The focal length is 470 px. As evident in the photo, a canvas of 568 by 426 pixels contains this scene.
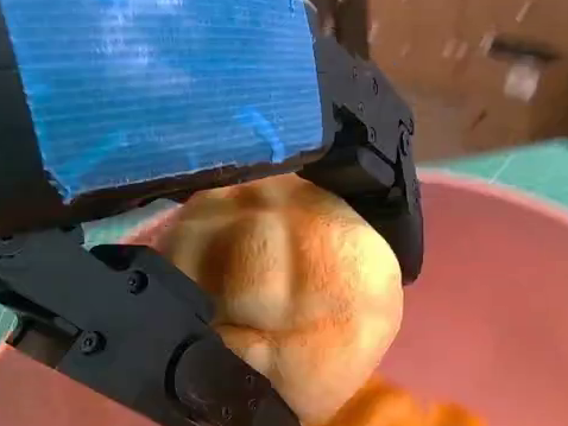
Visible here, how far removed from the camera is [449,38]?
1.861 metres

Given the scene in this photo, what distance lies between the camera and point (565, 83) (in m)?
1.408

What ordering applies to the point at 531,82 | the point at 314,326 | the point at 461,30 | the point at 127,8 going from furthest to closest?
the point at 461,30 > the point at 531,82 > the point at 314,326 > the point at 127,8

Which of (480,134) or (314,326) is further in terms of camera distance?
(480,134)

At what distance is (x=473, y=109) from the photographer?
64.05 inches

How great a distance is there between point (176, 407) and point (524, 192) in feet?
1.026

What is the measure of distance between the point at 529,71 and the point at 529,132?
0.188 m

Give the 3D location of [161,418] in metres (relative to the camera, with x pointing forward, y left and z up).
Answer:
(0.084, 0.022, -0.038)

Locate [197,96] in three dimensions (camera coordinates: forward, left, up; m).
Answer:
(0.069, 0.012, 0.017)

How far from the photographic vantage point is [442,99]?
1.997 metres

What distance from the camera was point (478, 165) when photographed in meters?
0.367

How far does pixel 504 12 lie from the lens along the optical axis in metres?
1.601

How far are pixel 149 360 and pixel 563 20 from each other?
1.725 meters

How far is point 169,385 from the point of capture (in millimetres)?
84

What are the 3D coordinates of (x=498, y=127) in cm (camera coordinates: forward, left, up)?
(154.4, -72.6, 29.0)

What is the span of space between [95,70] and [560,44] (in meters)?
1.737

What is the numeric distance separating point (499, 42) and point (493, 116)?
0.927 ft

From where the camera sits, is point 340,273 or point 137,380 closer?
point 137,380

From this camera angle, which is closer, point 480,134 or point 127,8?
point 127,8

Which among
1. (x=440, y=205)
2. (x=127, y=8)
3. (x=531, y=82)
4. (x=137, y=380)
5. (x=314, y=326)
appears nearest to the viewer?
(x=127, y=8)

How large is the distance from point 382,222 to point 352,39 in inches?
100.70

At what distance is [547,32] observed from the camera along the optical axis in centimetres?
147.9

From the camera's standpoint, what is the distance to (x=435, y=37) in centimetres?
192.7
